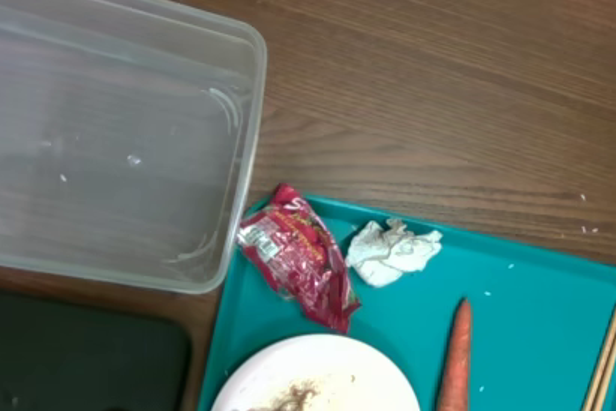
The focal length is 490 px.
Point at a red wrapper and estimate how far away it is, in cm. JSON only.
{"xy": [287, 240], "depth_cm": 40.6}
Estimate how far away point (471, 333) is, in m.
0.46
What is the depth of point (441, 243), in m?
0.46
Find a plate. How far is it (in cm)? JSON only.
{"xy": [327, 363], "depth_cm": 42.8}
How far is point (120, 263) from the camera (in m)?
0.40
